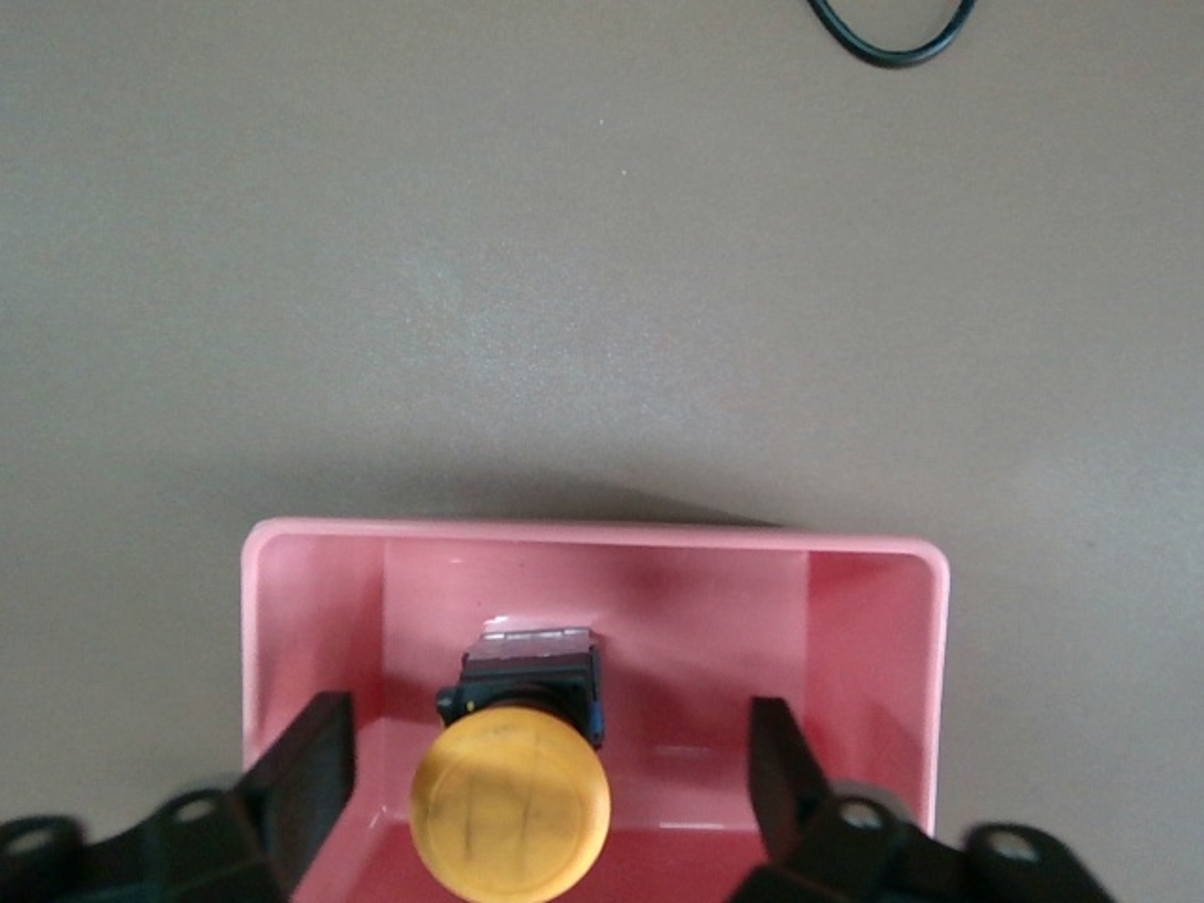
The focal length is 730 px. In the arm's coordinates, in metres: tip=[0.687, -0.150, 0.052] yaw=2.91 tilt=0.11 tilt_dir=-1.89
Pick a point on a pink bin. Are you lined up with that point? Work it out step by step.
Pink bin: pixel (708, 616)
Going straight down, the gripper lands at: (558, 719)
Offset right in the picture ≈ 0.043 m
Offset up in the picture ≈ 0.010 m
Picture right, in the arm's axes = (cos(yaw), sin(yaw)) = (cos(2.91), sin(2.91)) = (-0.973, 0.230)
Picture up, in the arm's axes = (-sin(yaw), cos(yaw)) = (-0.230, -0.973)
Move = offset right × picture right + offset up × picture up = 0.043 × (-0.973, 0.230) + 0.010 × (-0.230, -0.973) = (-0.044, 0.000) m
Goal = tip + move = (0.687, -0.150) + (-0.044, 0.000) = (0.643, -0.150) m
Length of the move = √((-0.044)² + 0.000²) = 0.044 m
Lined up (within 0.02 m)? 0.044 ≥ 0.02, so no
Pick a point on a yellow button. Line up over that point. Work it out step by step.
Yellow button: pixel (512, 791)
Going straight down, the gripper lands at: (558, 719)
Offset right in the picture ≈ -0.007 m
Offset up in the picture ≈ -0.005 m
Picture right, in the arm's axes = (cos(yaw), sin(yaw)) = (cos(2.91), sin(2.91)) = (-0.973, 0.230)
Picture up, in the arm's axes = (-sin(yaw), cos(yaw)) = (-0.230, -0.973)
Move = offset right × picture right + offset up × picture up = -0.007 × (-0.973, 0.230) + (-0.005) × (-0.230, -0.973) = (0.008, 0.003) m
Goal = tip + move = (0.687, -0.150) + (0.008, 0.003) = (0.695, -0.147) m
Length of the move = √(0.008² + 0.003²) = 0.009 m
Already lined up (within 0.02 m)? 0.009 < 0.02, so yes
